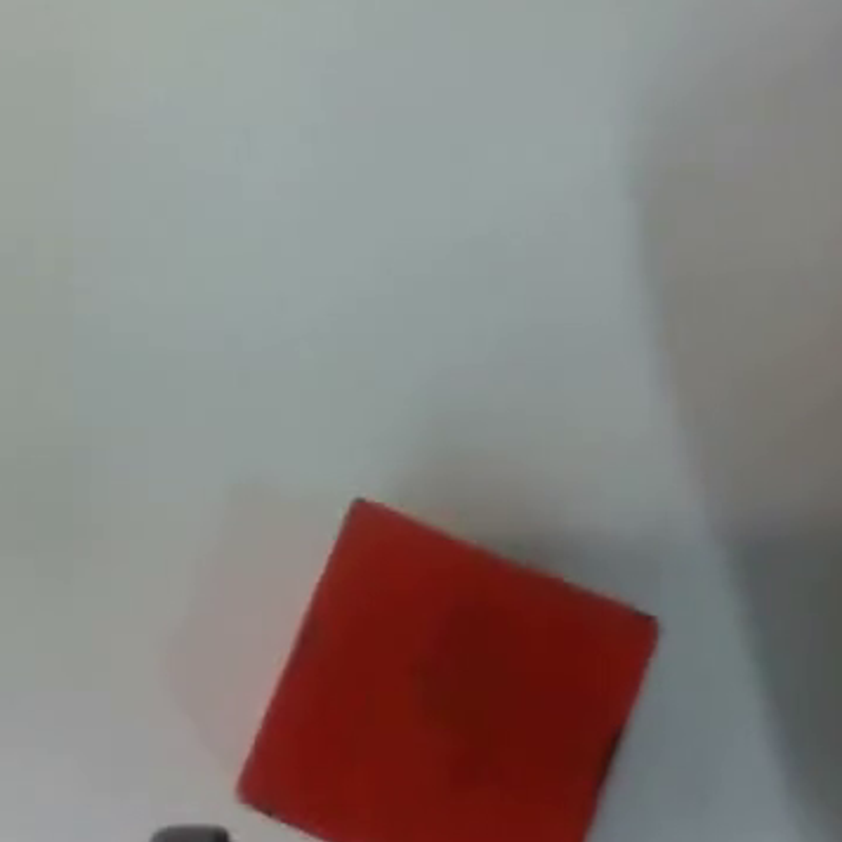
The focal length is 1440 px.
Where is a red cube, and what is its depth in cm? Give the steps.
Position in the image: (442, 727)
Edges: (293, 651), (603, 778)
Size in the image = √((603 − 293)² + (778 − 651)²) = 335 px
True size ≈ 4.8 cm
Distance = focal length × true size / size in the image = 1440 × 4.8 / 335 = 20.6 cm
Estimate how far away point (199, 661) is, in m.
0.26
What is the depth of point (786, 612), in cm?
25.9
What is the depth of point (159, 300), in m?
0.27
